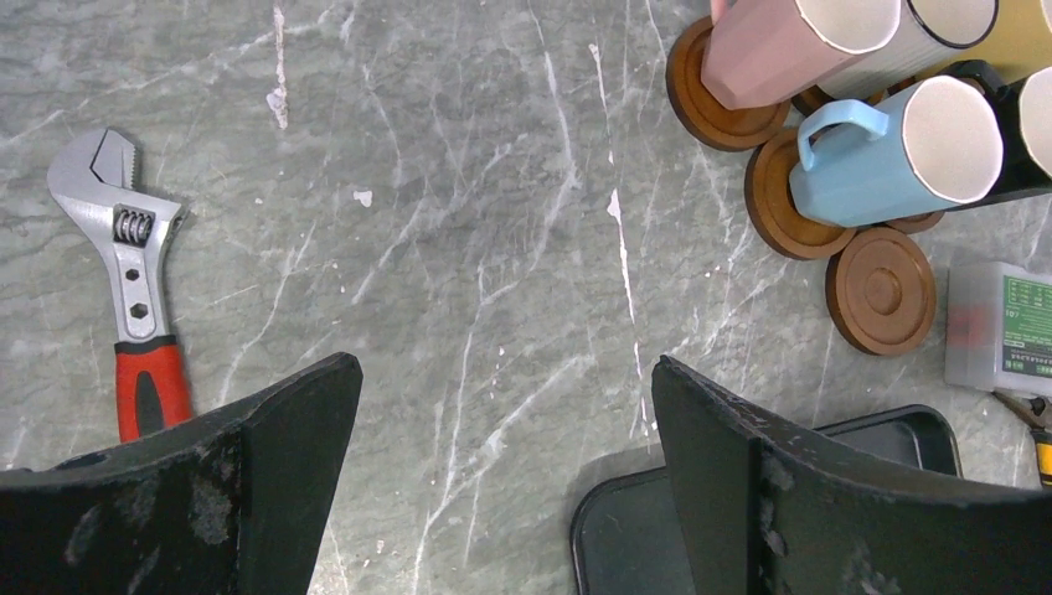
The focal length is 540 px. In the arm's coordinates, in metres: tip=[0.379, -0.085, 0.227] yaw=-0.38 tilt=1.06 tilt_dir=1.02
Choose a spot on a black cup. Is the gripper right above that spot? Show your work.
Black cup: at (1024, 180)
Spot straight below the gripper: (424, 371)
Offset right in the picture ≈ 0.391 m
Offset up in the picture ≈ 0.132 m
Picture right, in the arm's axes = (cos(yaw), sin(yaw)) = (cos(-0.38), sin(-0.38)) = (0.929, -0.371)
Picture up, in the arm's axes = (-sin(yaw), cos(yaw)) = (0.371, 0.929)
Move = offset right × picture right + offset up × picture up = 0.391 × (0.929, -0.371) + 0.132 × (0.371, 0.929) = (0.412, -0.022) m
Target = tip + move = (0.379, -0.085) + (0.412, -0.022) = (0.791, -0.107) m
Length of the move = √(0.412² + (-0.022)²) = 0.413 m
Lined up (within 0.02 m)? 0.413 ≥ 0.02, so no
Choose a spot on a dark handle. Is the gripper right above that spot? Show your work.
Dark handle: at (151, 381)
Spot straight below the gripper: (424, 371)
Offset right in the picture ≈ -0.152 m
Offset up in the picture ≈ -0.008 m
Picture right, in the arm's axes = (cos(yaw), sin(yaw)) = (cos(-0.38), sin(-0.38)) = (0.929, -0.371)
Picture up, in the arm's axes = (-sin(yaw), cos(yaw)) = (0.371, 0.929)
Move = offset right × picture right + offset up × picture up = -0.152 × (0.929, -0.371) + (-0.008) × (0.371, 0.929) = (-0.144, 0.049) m
Target = tip + move = (0.379, -0.085) + (-0.144, 0.049) = (0.235, -0.036) m
Length of the move = √((-0.144)² + 0.049²) = 0.152 m
Lined up (within 0.02 m)? 0.152 ≥ 0.02, so no
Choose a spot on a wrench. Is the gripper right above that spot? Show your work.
Wrench: at (129, 222)
Spot straight below the gripper: (424, 371)
Offset right in the picture ≈ -0.170 m
Offset up in the picture ≈ 0.081 m
Picture right, in the arm's axes = (cos(yaw), sin(yaw)) = (cos(-0.38), sin(-0.38)) = (0.929, -0.371)
Picture up, in the arm's axes = (-sin(yaw), cos(yaw)) = (0.371, 0.929)
Move = offset right × picture right + offset up × picture up = -0.170 × (0.929, -0.371) + 0.081 × (0.371, 0.929) = (-0.128, 0.138) m
Target = tip + move = (0.379, -0.085) + (-0.128, 0.138) = (0.251, 0.053) m
Length of the move = √((-0.128)² + 0.138²) = 0.188 m
Lined up (within 0.02 m)? 0.188 ≥ 0.02, so no
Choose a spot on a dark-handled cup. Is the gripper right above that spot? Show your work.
Dark-handled cup: at (1020, 99)
Spot straight below the gripper: (424, 371)
Offset right in the picture ≈ 0.371 m
Offset up in the picture ≈ 0.182 m
Picture right, in the arm's axes = (cos(yaw), sin(yaw)) = (cos(-0.38), sin(-0.38)) = (0.929, -0.371)
Picture up, in the arm's axes = (-sin(yaw), cos(yaw)) = (0.371, 0.929)
Move = offset right × picture right + offset up × picture up = 0.371 × (0.929, -0.371) + 0.182 × (0.371, 0.929) = (0.412, 0.031) m
Target = tip + move = (0.379, -0.085) + (0.412, 0.031) = (0.791, -0.054) m
Length of the move = √(0.412² + 0.031²) = 0.413 m
Lined up (within 0.02 m)? 0.413 ≥ 0.02, so no
